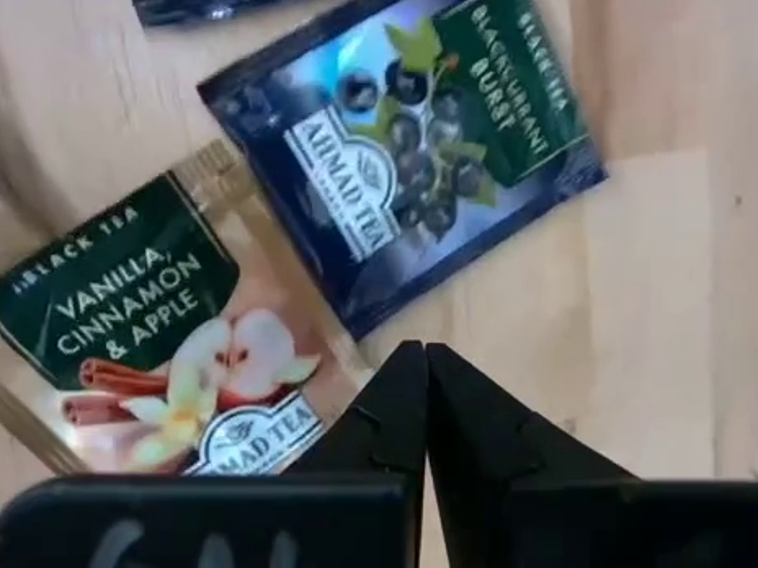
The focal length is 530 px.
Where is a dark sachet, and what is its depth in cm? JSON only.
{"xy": [401, 118], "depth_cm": 11.9}
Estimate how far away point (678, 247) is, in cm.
15.2
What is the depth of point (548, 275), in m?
0.140
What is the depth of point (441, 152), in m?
0.123
